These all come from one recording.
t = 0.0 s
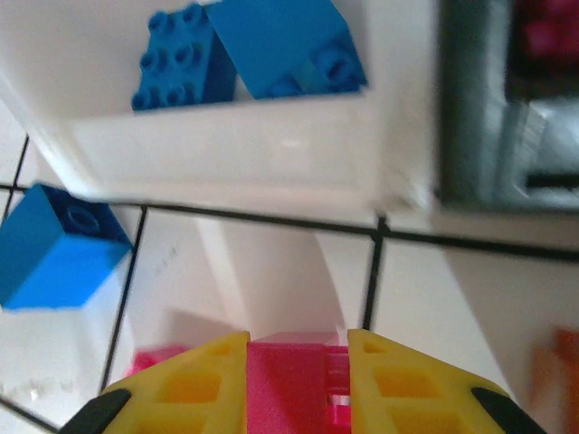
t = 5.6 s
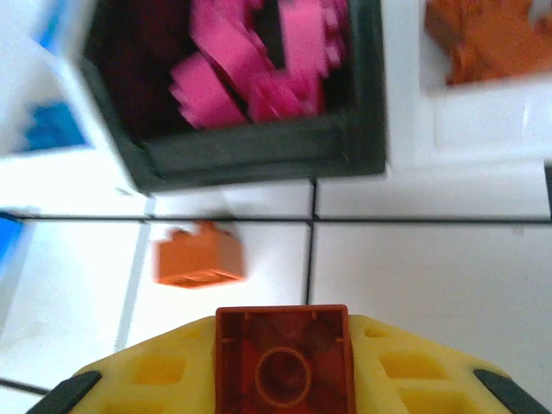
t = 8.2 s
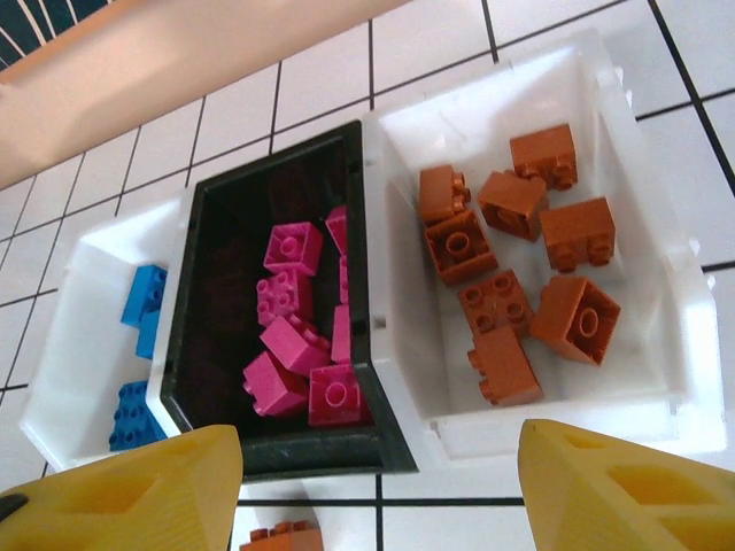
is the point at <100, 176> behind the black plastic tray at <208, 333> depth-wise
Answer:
Yep.
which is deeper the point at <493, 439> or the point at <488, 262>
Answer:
point at <488, 262>
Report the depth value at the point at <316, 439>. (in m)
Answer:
0.223
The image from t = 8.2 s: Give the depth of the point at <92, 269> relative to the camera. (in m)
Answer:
0.337
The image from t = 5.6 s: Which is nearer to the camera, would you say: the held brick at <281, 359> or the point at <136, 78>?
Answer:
held brick at <281, 359>
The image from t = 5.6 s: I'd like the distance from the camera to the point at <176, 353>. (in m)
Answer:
0.070
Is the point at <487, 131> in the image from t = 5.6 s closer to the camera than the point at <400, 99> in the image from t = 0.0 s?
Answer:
Nope.
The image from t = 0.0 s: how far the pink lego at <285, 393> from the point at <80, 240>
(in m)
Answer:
0.095
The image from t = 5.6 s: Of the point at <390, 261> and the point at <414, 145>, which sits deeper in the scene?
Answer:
point at <390, 261>
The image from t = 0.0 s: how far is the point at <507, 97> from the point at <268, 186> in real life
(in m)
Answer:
0.056
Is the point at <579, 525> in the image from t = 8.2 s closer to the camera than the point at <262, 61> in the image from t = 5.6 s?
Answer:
Yep.
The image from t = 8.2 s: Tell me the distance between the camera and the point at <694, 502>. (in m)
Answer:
0.063
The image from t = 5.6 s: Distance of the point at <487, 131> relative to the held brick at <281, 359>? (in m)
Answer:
0.100
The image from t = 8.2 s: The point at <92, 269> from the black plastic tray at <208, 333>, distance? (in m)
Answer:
0.142
